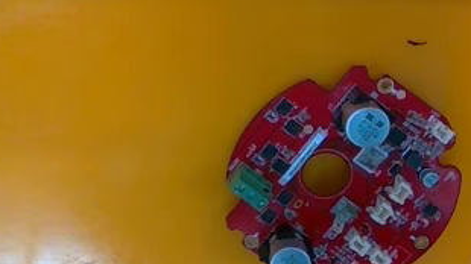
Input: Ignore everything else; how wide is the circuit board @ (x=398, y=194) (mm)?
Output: 88
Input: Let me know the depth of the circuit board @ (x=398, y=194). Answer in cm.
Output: 23.8
